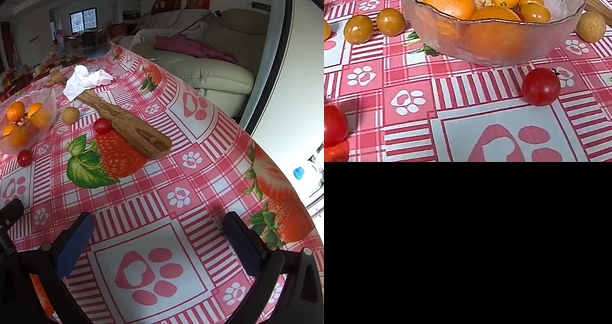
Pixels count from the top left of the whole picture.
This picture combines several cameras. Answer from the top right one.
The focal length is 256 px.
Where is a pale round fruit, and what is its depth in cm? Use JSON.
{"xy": [591, 27], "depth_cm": 16.7}
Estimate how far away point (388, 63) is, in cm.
16.3
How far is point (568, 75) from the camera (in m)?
0.16
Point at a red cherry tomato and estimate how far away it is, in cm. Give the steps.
Pixel: (540, 87)
Opposite edges: (541, 67), (541, 105)
Span in pixels = 105 - 67 = 38 px
Physical span ~ 2.1 cm
Distance from the camera = focal length * physical span / span in pixels = 256 * 2.1 / 38 = 14.1 cm
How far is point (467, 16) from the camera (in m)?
0.15
